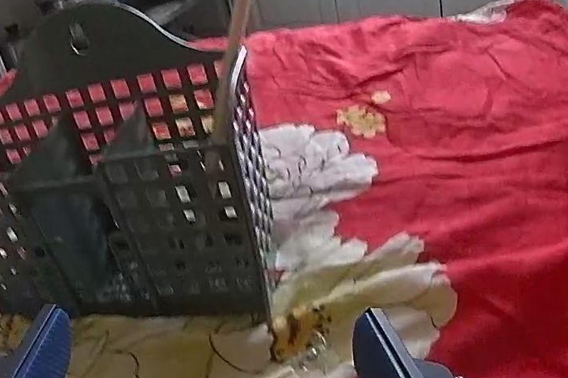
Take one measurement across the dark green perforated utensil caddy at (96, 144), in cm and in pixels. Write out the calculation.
True size ≈ 17.0 cm
Endpoints: (94, 313), (98, 4)
Size in the image = √((98 − 94)² + (313 − 4)²) = 309 px
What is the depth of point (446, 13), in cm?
162.6
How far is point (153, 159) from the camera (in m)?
0.206
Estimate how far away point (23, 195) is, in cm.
23.0
